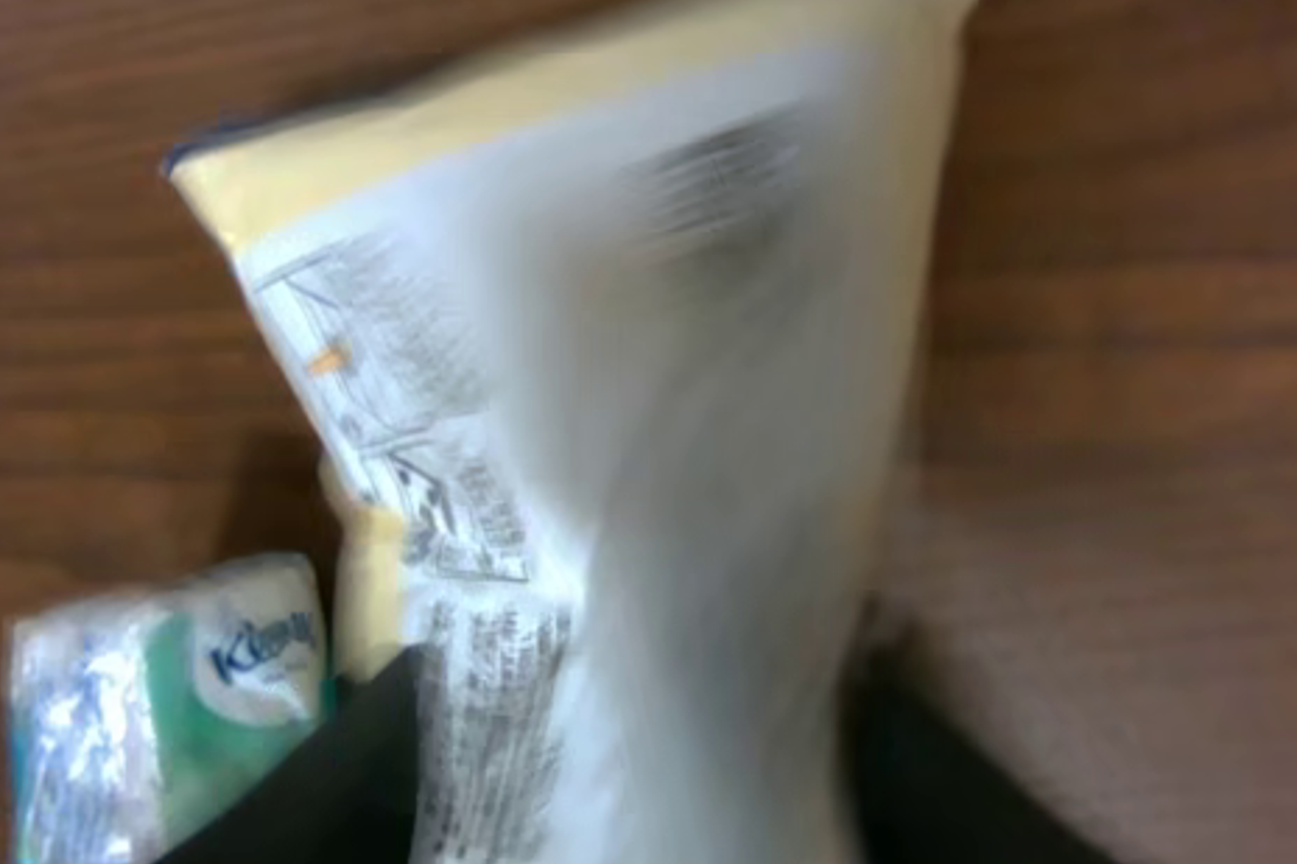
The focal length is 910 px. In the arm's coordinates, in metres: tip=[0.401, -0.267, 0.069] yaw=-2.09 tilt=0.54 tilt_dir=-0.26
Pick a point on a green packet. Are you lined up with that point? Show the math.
Green packet: at (169, 680)
Spot straight below the gripper: (661, 624)
Error right in the picture ~ -0.076 m
Error up in the picture ~ -0.011 m
Picture right, in the arm's axes = (cos(yaw), sin(yaw)) = (cos(-2.09), sin(-2.09)) = (-0.496, -0.868)
Picture up, in the arm's axes = (-sin(yaw), cos(yaw)) = (0.868, -0.496)
Move = error right * picture right + error up * picture up = -0.076 * (-0.496, -0.868) + (-0.011) * (0.868, -0.496) = (0.028, 0.071) m
Target = tip + move = (0.401, -0.267) + (0.028, 0.071) = (0.429, -0.196) m
Distance to move = sqrt(0.028**2 + 0.071**2) = 0.076 m
Lined up (within 0.02 m)? 0.076 >= 0.02, so no
